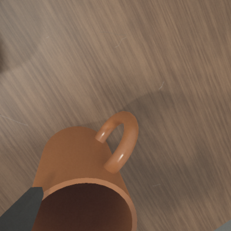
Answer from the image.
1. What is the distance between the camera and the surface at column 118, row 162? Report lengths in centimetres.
Around 15.5 cm.
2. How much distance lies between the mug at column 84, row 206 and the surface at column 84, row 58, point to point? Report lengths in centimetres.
roughly 13.2 cm
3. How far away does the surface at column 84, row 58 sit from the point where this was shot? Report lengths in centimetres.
That's 23.2 cm.
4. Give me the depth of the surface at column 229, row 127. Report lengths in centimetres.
27.4 cm or so.
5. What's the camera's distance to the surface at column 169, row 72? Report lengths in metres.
Roughly 0.248 m from the viewpoint.
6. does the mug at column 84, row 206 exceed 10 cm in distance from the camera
yes
